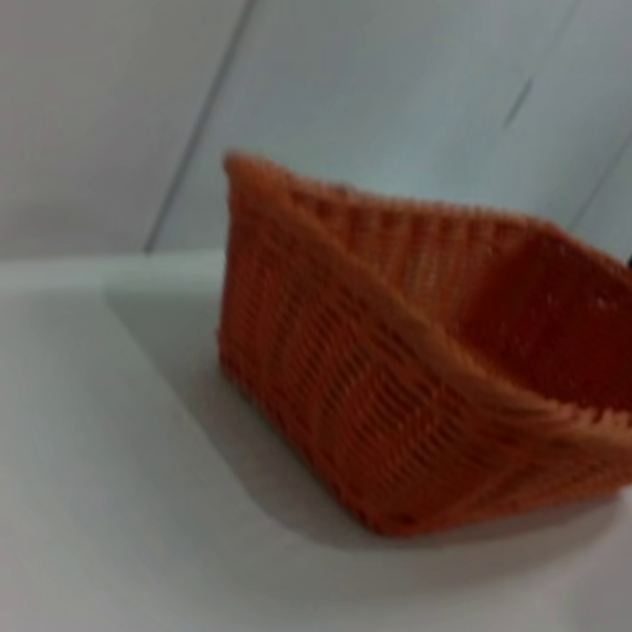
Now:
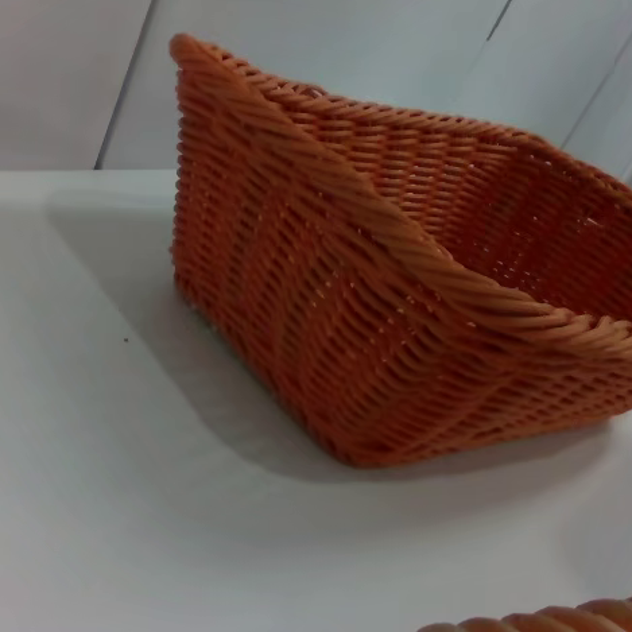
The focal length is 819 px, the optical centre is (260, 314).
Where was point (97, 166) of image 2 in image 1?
[149, 247]
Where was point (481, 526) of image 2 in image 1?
[498, 593]
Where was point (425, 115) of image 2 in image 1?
[445, 205]
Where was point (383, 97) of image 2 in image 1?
[407, 177]
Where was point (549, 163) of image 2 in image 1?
[561, 248]
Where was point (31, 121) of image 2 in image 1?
[93, 214]
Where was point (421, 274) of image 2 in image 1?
[444, 374]
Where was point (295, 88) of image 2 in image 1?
[329, 186]
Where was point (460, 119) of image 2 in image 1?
[478, 207]
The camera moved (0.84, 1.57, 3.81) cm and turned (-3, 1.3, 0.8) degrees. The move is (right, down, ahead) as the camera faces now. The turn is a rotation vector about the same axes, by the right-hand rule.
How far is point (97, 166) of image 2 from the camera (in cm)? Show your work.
Same point in image 1: (149, 247)
Lens distortion: small
Without the rotation = (149, 247) rotated by (3, -1.3, -0.8) degrees = (128, 205)
Shift in y = 205 - 166 = 39 px
Pixels from centre = 205 - 314 = -109 px
Depth = (focal length · move down - pixels from centre · move ahead) / shift = (819 · 1.57 - (-109) · 3.81) / 39 = (1285.83 - (-415.29)) / 39 = 1701.12 / 39 = 43.6 cm
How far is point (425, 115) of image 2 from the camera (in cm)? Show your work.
Same point in image 1: (445, 205)
Lens distortion: small
Without the rotation = (445, 205) rotated by (3, -1.3, -0.8) degrees = (425, 159)
Shift in y = 159 - 115 = 44 px
Pixels from centre = 159 - 314 = -155 px
Depth = (focal length · move down - pixels from centre · move ahead) / shift = (819 · 1.57 - (-155) · 3.81) / 44 = (1285.83 - (-590.55)) / 44 = 1876.38 / 44 = 42.6 cm
